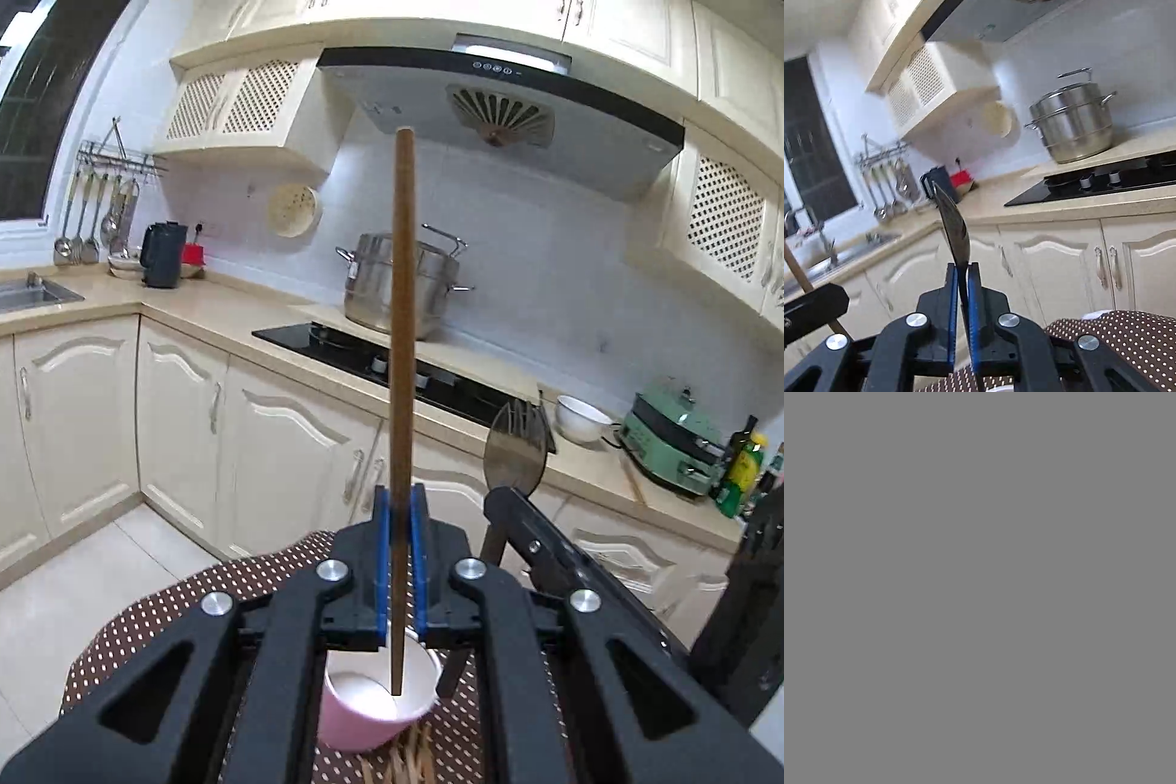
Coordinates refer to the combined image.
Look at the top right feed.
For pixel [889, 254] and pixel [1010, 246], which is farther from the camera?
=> Pixel [889, 254]
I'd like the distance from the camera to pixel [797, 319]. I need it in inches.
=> About 3.1 inches
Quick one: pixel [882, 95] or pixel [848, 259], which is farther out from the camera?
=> Pixel [882, 95]
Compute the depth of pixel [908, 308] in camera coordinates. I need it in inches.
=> About 41.9 inches
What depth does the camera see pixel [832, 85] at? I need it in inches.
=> About 58.3 inches
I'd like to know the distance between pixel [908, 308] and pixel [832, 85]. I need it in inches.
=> About 61.4 inches
